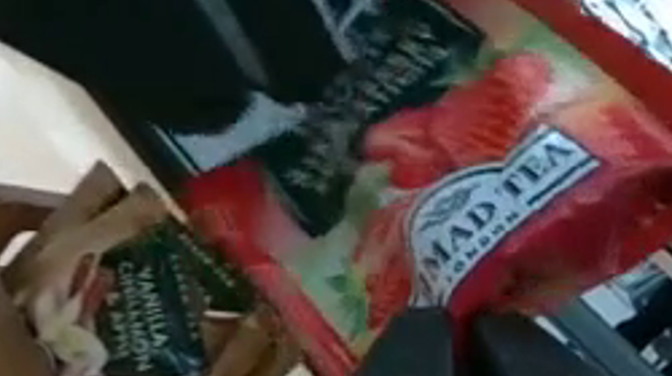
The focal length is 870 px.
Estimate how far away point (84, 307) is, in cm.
22.5
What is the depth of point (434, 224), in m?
0.111
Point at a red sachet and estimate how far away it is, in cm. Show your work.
Location: (501, 162)
Edge pixels: (307, 354), (603, 27)
Size in pixels = sqrt((603 - 307)**2 + (354 - 27)**2) = 441 px
Actual size ~ 5.8 cm
Depth = focal length * actual size / size in pixels = 870 * 5.8 / 441 = 11.4 cm
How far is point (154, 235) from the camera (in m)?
0.224
